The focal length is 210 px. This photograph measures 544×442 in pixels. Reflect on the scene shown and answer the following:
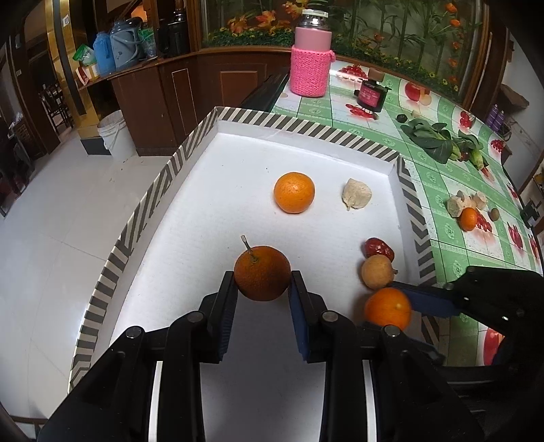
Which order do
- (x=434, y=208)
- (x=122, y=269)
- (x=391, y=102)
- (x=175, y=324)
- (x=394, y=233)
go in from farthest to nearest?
(x=391, y=102) > (x=434, y=208) > (x=394, y=233) > (x=122, y=269) > (x=175, y=324)

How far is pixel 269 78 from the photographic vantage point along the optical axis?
0.416 metres

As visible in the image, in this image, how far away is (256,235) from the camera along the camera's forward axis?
0.163 meters

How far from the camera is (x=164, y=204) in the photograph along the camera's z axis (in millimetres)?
158

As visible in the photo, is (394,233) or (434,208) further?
(434,208)

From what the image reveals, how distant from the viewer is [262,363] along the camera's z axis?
0.364ft

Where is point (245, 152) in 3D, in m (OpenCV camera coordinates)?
(-0.018, -0.076, 0.217)

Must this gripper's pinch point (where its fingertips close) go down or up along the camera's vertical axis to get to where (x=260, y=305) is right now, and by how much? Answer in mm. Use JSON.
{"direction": "down", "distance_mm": 20}

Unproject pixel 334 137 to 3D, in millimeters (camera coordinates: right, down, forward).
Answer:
(80, -94, 207)

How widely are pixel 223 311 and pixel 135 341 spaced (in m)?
0.040

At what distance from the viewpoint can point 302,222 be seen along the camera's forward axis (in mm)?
173

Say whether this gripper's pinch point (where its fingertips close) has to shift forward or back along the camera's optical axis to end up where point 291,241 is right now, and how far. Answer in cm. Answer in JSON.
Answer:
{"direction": "forward", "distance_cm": 3.2}

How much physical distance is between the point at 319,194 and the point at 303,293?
12.1cm

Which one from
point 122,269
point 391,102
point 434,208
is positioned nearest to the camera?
point 122,269

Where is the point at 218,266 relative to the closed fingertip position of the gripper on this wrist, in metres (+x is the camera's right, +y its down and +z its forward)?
(-0.031, -0.004, 0.016)

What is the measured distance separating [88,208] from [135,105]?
2.660ft

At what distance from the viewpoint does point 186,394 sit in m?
0.041

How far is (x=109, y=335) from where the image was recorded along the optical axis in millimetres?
100

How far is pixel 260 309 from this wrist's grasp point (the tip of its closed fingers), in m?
0.023

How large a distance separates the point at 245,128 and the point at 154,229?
0.149m

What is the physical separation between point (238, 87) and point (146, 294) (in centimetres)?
129.8

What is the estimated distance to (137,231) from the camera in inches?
5.00

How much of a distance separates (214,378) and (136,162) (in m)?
1.712

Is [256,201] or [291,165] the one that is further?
[291,165]

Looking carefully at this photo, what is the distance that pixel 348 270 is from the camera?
0.151m

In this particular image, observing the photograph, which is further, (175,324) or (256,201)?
(256,201)

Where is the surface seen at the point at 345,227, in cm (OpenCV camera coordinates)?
(7.3, 0.4, 17.3)
